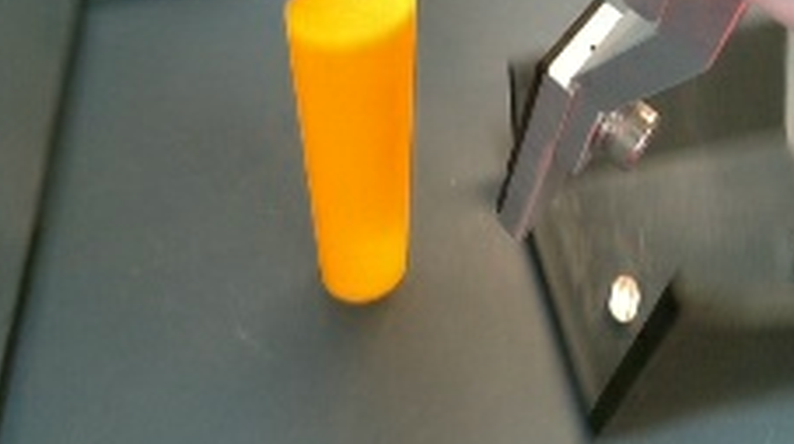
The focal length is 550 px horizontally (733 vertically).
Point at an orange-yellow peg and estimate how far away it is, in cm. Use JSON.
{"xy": [351, 29], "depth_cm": 13.9}
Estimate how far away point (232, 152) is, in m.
0.254
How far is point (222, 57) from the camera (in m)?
0.284
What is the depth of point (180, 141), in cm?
25.9
